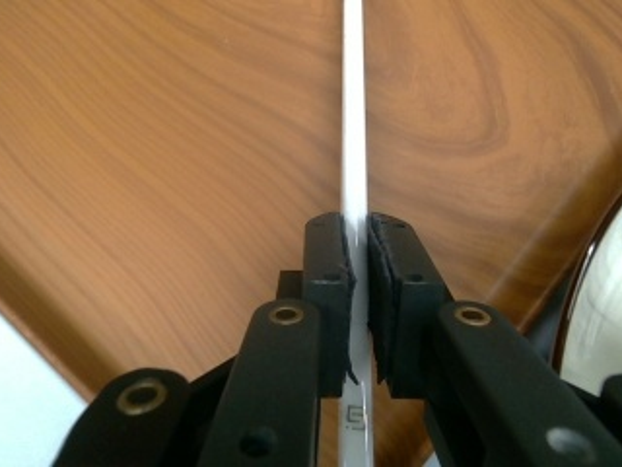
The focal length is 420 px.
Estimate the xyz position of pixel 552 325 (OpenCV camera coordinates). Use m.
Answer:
(0.064, 0.024, 0.110)

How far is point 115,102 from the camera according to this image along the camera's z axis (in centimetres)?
13.2

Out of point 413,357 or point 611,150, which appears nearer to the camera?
point 413,357

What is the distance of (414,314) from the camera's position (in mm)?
73

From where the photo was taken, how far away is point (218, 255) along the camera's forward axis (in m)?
0.12

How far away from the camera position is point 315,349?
0.06m

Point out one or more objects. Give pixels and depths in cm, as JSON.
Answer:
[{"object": "chopstick", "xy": [352, 117], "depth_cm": 10.9}]

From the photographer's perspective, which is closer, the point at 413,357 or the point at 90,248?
the point at 413,357

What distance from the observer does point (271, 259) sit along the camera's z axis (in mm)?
121

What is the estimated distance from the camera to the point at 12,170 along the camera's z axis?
0.13m

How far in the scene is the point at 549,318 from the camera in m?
0.11

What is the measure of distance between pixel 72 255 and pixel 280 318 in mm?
83

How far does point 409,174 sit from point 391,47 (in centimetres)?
4.3

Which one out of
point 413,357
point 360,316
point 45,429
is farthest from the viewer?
point 45,429

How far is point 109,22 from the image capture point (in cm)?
13.8

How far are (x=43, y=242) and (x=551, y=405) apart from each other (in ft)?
0.43

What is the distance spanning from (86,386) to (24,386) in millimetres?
26

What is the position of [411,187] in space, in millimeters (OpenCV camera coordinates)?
(30, -14, 125)
